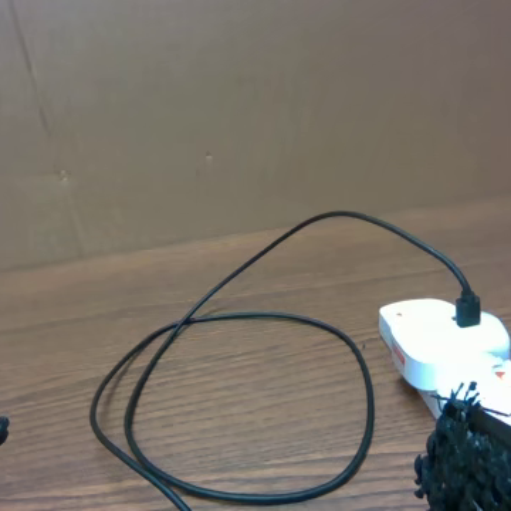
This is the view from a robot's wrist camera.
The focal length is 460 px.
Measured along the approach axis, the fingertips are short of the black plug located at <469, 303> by 189 mm.
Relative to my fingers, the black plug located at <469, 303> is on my right.
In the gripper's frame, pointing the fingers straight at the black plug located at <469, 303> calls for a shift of 166 mm right and 83 mm down.
